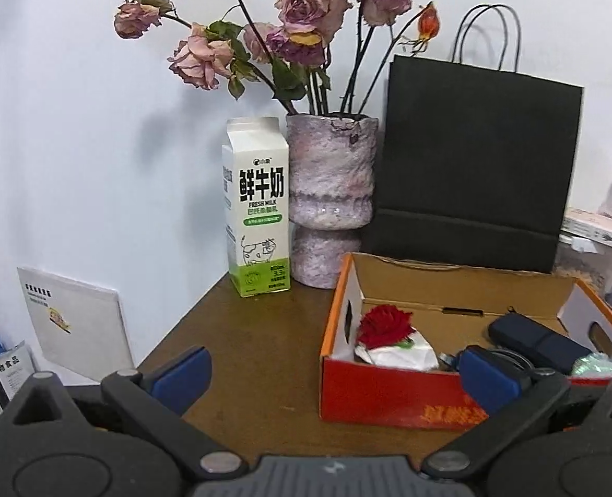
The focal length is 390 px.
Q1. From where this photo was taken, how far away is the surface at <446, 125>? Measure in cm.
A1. 43.9 cm from the camera.

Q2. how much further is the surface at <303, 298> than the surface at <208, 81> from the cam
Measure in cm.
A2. 15.0 cm behind.

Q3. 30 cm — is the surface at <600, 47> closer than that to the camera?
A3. No

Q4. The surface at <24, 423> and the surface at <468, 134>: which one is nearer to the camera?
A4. The surface at <24, 423> is nearer.

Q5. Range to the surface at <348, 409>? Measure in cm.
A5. I'd say 30.7 cm.

